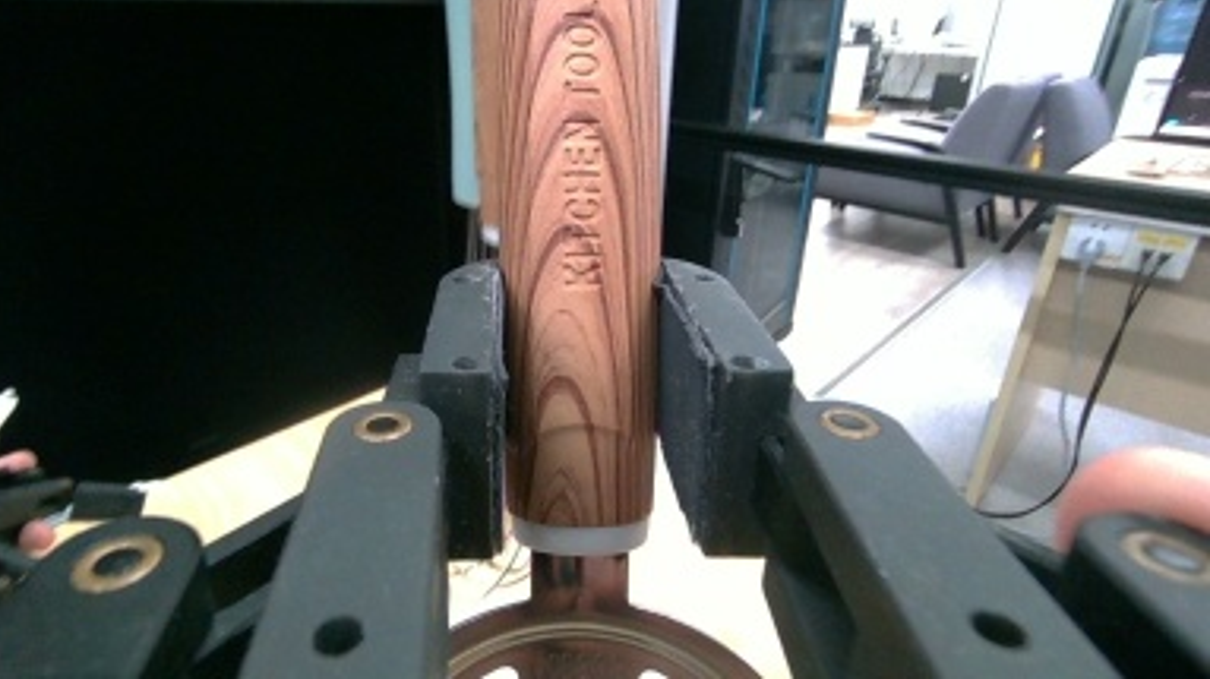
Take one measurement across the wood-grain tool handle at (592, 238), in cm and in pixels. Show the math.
Real size: about 2.2 cm
Edges: (503, 238), (658, 238)
Size in the image = 658 - 503 = 155 px
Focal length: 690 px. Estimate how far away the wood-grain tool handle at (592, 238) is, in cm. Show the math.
Depth = focal length * real size / size in the image = 690 * 2.2 / 155 = 9.8 cm
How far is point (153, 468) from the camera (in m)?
1.24
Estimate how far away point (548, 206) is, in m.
0.10
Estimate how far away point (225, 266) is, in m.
1.20
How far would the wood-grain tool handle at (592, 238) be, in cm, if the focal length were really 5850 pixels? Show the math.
Depth = focal length * real size / size in the image = 5850 * 2.2 / 155 = 83.0 cm
